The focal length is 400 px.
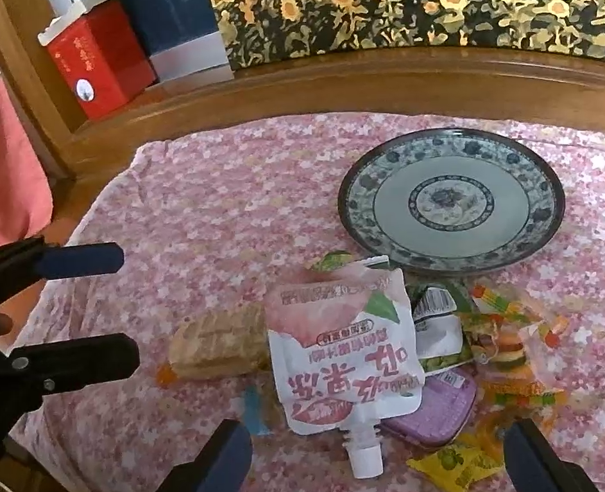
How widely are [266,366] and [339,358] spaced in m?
0.068

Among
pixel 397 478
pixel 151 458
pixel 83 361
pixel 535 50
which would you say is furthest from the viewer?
pixel 535 50

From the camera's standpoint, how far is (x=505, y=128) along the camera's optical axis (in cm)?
31.7

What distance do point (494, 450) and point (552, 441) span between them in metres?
0.035

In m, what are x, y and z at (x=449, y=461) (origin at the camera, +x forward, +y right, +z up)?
(0.147, 0.063, -0.095)

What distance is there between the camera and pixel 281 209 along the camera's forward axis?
35.2 cm

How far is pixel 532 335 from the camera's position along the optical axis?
156mm

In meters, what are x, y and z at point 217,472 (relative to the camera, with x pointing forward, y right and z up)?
(0.085, -0.023, -0.054)

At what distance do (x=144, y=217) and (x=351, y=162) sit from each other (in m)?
0.240

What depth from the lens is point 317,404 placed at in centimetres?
16.8

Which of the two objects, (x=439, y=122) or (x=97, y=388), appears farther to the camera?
(x=439, y=122)

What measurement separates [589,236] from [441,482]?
0.206 m

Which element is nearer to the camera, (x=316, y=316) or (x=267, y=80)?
(x=316, y=316)

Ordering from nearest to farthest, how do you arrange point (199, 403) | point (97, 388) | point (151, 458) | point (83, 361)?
point (83, 361) < point (151, 458) < point (199, 403) < point (97, 388)

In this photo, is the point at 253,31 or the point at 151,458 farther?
the point at 253,31

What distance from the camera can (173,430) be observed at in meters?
0.208

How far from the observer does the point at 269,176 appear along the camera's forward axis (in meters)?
0.393

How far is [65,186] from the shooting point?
72.2cm

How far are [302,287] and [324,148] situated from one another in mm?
232

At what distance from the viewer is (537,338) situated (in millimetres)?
157

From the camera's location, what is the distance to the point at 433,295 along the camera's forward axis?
19.9 centimetres

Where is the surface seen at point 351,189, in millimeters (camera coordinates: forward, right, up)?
(322, 39, 47)

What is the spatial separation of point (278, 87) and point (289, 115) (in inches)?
1.40
